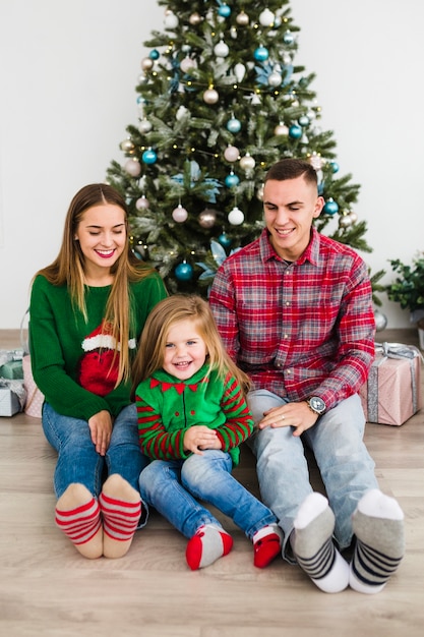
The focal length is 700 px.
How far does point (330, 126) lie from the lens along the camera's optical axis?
3791 mm

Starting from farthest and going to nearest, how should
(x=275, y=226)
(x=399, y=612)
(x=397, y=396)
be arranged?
1. (x=397, y=396)
2. (x=275, y=226)
3. (x=399, y=612)

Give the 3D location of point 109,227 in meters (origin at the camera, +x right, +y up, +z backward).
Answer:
(-0.30, 0.27, -2.08)

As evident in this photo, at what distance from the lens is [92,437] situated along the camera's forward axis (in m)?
1.95

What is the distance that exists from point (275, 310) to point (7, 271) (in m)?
2.36

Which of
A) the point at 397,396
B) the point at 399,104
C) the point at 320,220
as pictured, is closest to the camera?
the point at 397,396

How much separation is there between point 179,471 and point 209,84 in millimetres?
1632

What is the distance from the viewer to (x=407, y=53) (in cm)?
372

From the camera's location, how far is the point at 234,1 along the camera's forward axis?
284cm

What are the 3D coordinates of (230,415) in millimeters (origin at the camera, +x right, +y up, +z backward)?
(49, -262, -1898)

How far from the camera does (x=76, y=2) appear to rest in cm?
378

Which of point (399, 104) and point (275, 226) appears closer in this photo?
point (275, 226)

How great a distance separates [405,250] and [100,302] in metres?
2.26

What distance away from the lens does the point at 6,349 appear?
3646 millimetres

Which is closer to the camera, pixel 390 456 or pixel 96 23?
pixel 390 456

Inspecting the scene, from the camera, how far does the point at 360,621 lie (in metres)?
1.37

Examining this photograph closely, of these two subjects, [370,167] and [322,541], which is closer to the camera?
[322,541]

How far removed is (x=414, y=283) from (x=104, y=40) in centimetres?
211

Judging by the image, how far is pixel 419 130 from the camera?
3.78 meters

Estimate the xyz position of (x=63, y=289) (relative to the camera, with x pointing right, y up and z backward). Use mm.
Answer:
(-455, 89, -2156)

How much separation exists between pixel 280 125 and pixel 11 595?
204 centimetres

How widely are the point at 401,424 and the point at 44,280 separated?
133 cm

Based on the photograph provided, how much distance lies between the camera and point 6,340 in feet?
12.9
